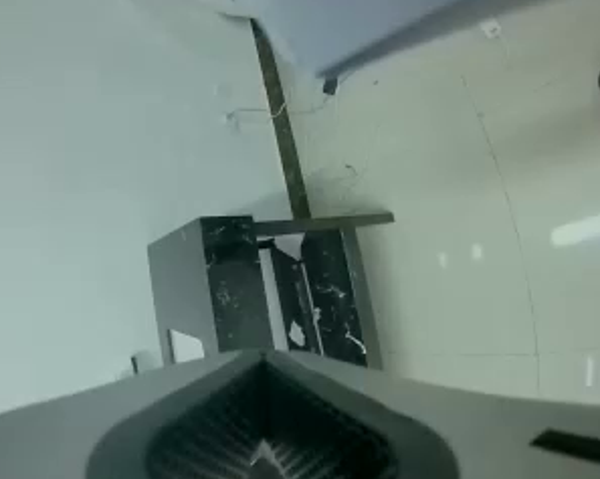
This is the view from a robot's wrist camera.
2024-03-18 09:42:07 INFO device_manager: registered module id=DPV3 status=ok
How far is the surface at 110,227 from me, looking through this camera in m? Answer: Roughly 1.14 m.
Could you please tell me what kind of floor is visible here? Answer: A pale, shiny tiled floor.
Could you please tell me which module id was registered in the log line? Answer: DPV3
Does the camera see the point seen at 259,290 from a shorter distance than the surface at 174,354? (yes/no) Answer: Yes.
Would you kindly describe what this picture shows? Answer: A tilted view from above a gripper shows a dark piece of furniture with white marble-like veining, standing by a pale wall on a shiny light floor.
I want to know how far the surface at 186,354 is from the point seen at 259,290. I need it in m. Answer: Roughly 0.40 m.
Which object has the greater depth, the surface at 411,140 or the surface at 275,102? Answer: The surface at 275,102.
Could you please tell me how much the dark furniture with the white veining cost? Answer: I can't tell its price from the photo.
